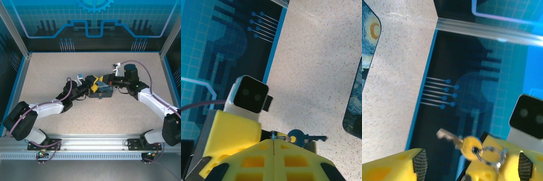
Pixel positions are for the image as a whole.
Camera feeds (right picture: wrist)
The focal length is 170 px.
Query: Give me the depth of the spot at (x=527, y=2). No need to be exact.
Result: 57 centimeters
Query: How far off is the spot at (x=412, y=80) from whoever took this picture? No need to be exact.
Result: 58 centimeters
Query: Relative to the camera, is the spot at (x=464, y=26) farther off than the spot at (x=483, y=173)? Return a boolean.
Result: True
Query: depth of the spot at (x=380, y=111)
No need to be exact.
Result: 41 centimeters
